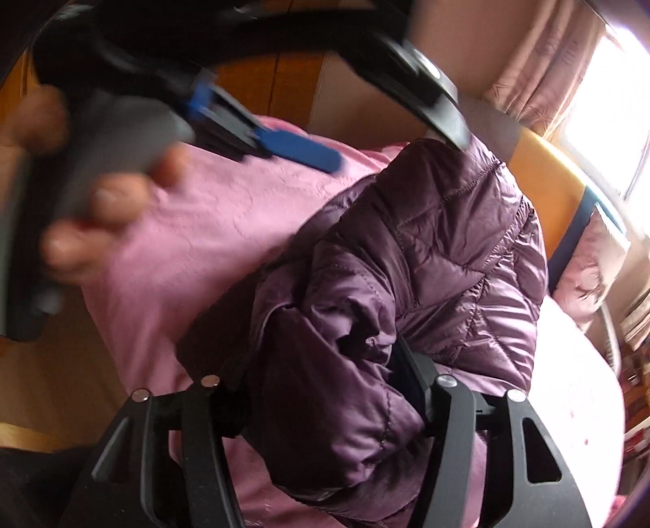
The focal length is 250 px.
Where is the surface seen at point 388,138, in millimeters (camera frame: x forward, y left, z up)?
(1316, -380, 812)

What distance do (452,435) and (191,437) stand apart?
72 millimetres

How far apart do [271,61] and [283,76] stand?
0.149 m

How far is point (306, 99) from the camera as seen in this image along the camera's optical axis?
1447mm

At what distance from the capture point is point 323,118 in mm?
1525

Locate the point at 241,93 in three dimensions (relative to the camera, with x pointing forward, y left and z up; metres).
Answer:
(1.100, 0.477, 1.026)

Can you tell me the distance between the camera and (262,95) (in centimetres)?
120.3

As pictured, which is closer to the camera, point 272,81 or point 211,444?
point 211,444

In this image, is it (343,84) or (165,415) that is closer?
(165,415)

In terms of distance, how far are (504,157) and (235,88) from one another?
1.390m

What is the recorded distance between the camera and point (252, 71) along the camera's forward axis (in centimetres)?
102.3

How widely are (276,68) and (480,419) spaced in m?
1.677

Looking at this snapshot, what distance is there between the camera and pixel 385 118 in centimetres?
125.6

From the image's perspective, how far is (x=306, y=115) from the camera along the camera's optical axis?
1.574m

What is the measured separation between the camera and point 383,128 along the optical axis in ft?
4.261

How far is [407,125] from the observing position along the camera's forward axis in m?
1.196

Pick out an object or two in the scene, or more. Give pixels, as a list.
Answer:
- bunched purple jacket [427,260]
